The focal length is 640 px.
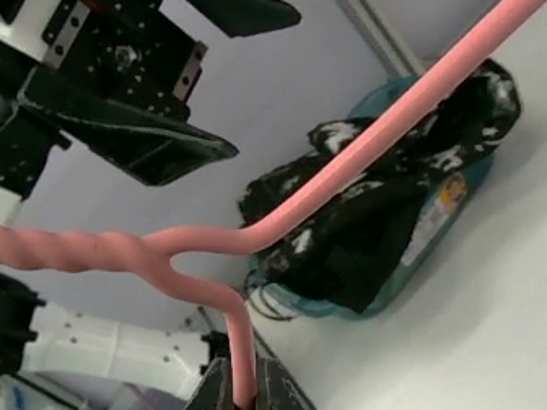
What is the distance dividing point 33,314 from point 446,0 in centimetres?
78.3

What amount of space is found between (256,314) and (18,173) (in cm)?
53.1

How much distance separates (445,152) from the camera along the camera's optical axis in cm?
74.4

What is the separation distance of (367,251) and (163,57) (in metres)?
0.383

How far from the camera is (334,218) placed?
74.6cm

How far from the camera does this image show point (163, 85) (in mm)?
419

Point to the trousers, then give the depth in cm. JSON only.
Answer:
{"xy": [396, 200], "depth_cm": 73.7}

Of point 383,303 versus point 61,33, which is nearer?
point 61,33

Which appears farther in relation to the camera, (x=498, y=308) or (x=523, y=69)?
(x=523, y=69)

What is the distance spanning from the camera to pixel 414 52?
3.420 feet

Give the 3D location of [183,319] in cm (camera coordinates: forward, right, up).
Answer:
(105.3, -15.1, -19.3)

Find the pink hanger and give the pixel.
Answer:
(54, 243)

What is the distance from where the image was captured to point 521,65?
92.7cm

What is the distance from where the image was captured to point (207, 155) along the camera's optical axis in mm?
363

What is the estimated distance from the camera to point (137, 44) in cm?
40.9

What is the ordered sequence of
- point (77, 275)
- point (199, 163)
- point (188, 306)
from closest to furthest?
point (199, 163) → point (77, 275) → point (188, 306)

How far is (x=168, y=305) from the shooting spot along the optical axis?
1030 mm

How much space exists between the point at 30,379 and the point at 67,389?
0.067m

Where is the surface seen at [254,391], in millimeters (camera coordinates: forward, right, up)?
(114, -3, -34)
